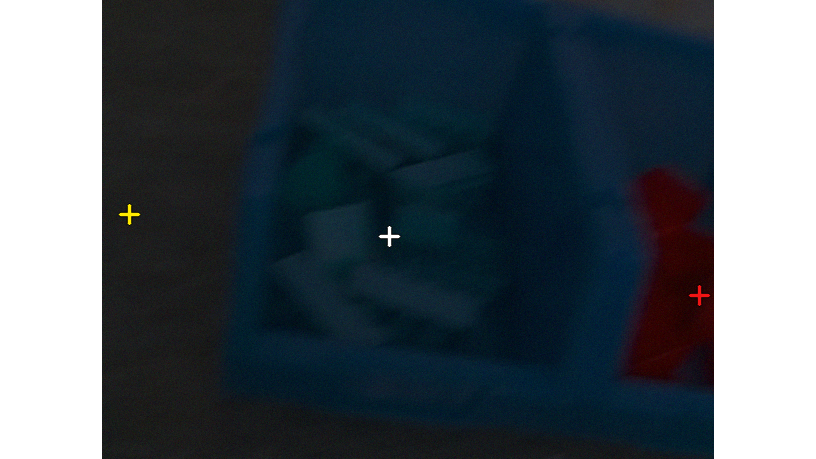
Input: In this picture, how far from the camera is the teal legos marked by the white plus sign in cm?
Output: 39.3 cm
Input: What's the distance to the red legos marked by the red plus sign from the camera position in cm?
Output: 41.2 cm
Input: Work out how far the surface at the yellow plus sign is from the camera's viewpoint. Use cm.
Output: 39.9 cm
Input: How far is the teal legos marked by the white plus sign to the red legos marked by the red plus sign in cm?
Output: 17.7 cm
